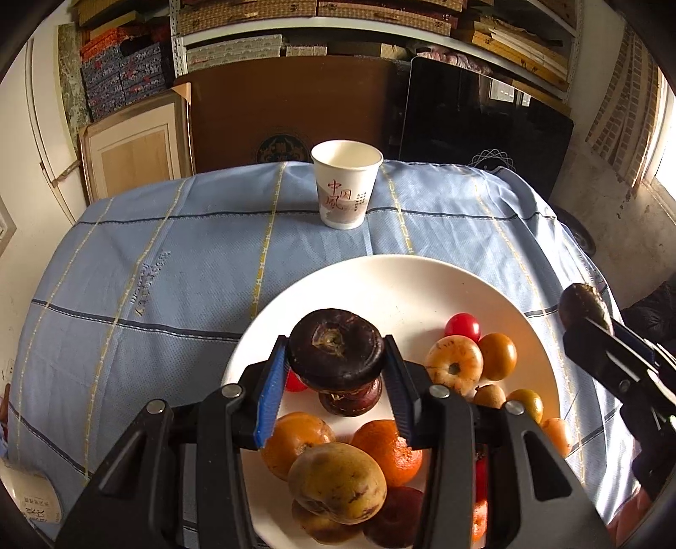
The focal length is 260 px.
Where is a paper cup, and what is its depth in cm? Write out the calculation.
Pixel: (346, 186)
Endpoints: (317, 188), (375, 179)
Apparent span = √((375 - 317)² + (188 - 179)²) = 59 px
True span ≈ 6.0 cm
Depth = focal length · true span / apparent span = 260 · 6.0 / 59 = 26.4 cm
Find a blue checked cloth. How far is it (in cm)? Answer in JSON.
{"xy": [148, 294], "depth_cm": 21.9}
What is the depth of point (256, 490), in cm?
11.0
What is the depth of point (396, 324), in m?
0.21
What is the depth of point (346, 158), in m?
0.27
